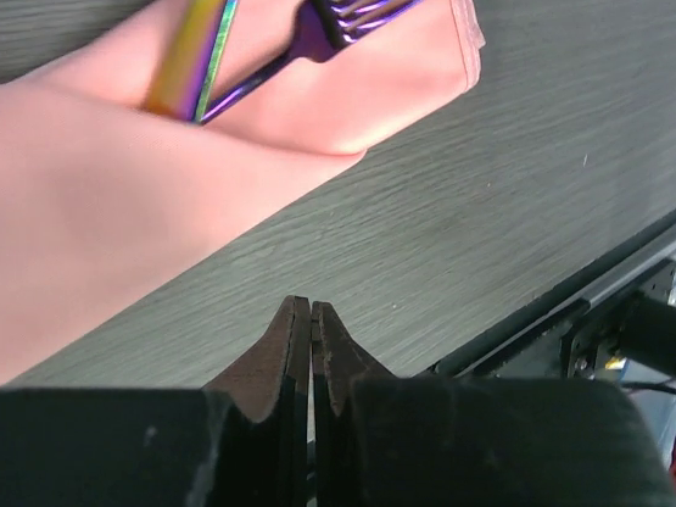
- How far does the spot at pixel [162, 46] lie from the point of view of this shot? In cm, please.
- 13.9 cm
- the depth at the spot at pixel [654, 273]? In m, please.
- 0.487 m
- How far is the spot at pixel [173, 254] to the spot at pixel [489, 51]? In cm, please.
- 19.5 cm
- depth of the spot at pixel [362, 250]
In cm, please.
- 24.0 cm
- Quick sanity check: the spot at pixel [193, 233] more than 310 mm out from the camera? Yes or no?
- No
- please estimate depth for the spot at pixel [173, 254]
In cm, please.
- 16.4 cm
